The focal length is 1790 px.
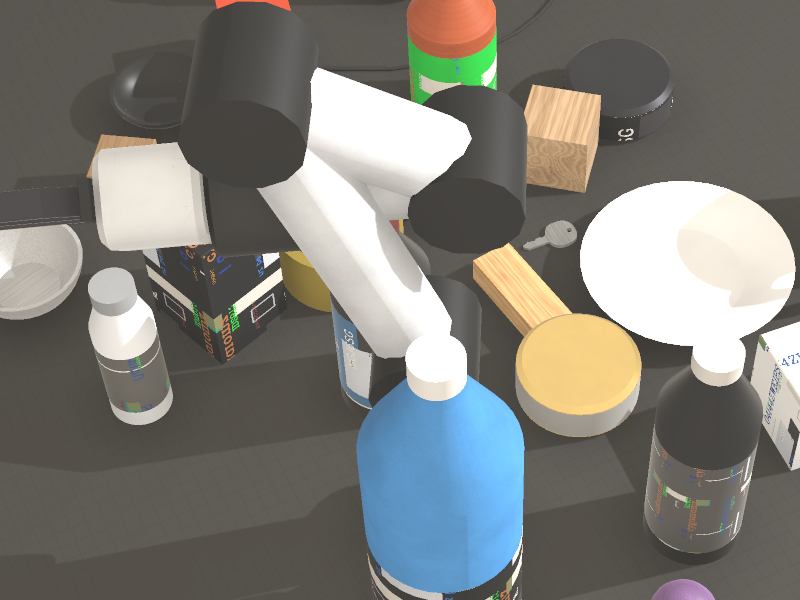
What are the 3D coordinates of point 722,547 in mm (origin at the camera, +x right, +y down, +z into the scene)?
(206, 158, 1144)

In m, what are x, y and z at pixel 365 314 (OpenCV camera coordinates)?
(-0.019, 0.008, 0.969)

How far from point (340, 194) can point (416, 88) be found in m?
0.48

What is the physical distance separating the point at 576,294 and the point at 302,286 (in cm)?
19.7

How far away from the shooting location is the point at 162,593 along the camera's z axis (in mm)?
1157

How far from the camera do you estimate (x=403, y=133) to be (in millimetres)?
905

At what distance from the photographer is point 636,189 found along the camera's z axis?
1327 mm

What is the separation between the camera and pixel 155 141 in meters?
1.35

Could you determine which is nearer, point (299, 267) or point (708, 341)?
point (708, 341)

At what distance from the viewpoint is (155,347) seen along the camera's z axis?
1193 mm

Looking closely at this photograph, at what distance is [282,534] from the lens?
3.872 ft

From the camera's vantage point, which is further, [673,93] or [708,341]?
[673,93]

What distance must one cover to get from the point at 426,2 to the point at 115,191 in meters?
0.46

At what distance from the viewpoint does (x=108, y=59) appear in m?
1.47

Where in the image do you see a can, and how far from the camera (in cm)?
(577, 375), 120.6 cm

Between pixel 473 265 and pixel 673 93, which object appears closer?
pixel 473 265

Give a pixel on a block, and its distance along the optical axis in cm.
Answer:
[516,288], 127.3 cm

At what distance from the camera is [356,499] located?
1194 mm

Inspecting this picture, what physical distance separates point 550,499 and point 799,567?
166mm
